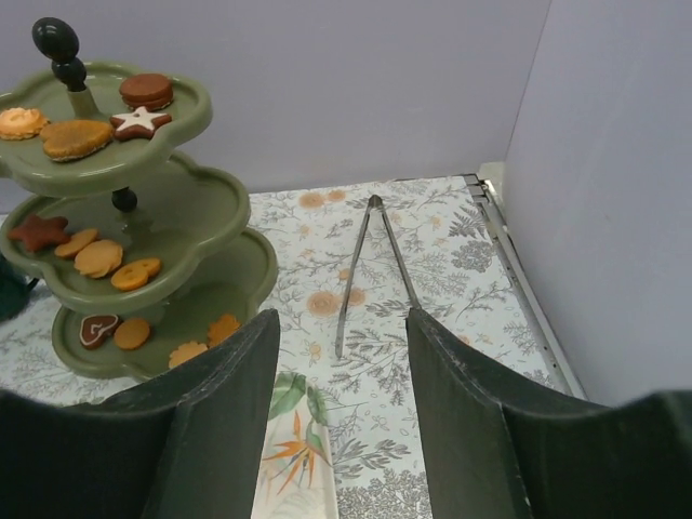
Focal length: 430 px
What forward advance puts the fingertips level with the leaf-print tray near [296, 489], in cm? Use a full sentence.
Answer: For the fingertips to be even with the leaf-print tray near [296, 489], the arm must advance 1.1 centimetres.
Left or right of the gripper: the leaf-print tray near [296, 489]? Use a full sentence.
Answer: Relative to the end effector, the leaf-print tray near [296, 489] falls on the left.
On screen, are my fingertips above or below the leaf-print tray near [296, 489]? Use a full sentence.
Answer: In the picture, the fingertips are above the leaf-print tray near [296, 489].
